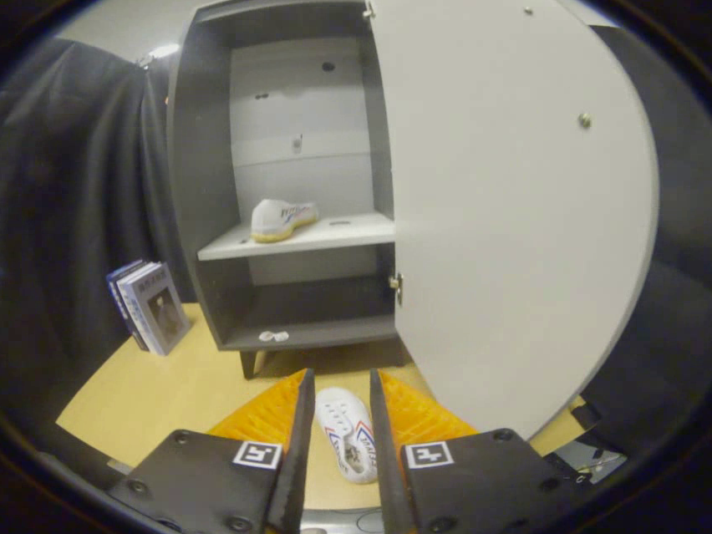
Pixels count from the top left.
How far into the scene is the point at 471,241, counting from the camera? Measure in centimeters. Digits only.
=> 22.9
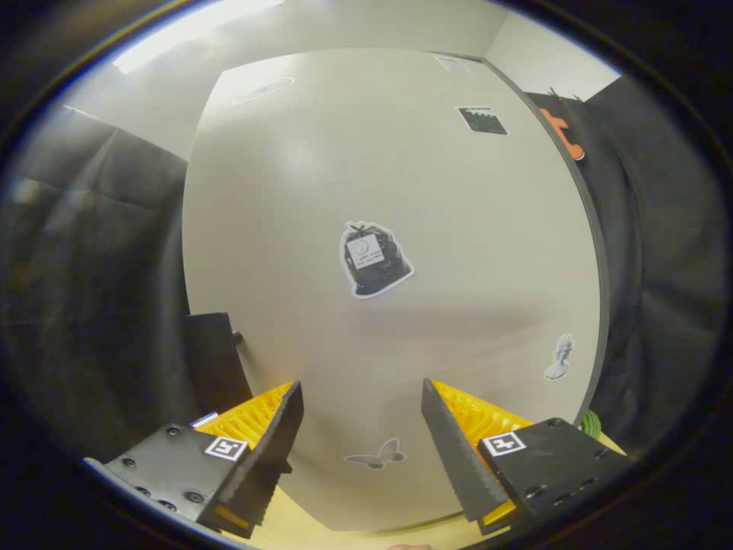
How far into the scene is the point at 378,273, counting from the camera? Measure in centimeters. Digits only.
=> 14.9
